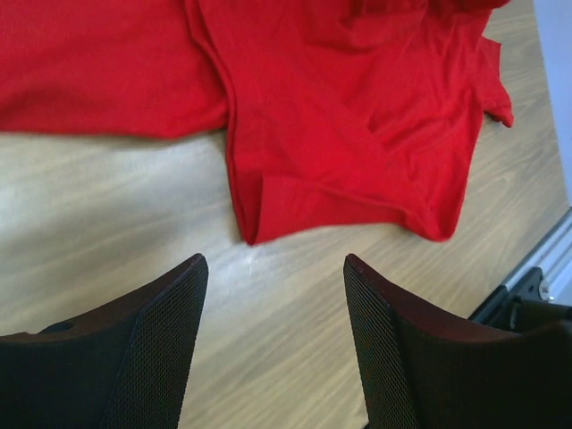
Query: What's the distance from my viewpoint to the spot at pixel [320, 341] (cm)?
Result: about 28.0 centimetres
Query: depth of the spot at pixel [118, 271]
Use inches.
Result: about 7.8 inches
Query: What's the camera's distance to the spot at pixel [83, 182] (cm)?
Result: about 19.0 centimetres
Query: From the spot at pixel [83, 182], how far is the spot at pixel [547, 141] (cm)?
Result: about 63.6 centimetres
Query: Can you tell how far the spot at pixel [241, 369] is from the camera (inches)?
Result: about 9.5 inches
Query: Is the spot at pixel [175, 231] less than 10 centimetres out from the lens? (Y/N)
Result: N
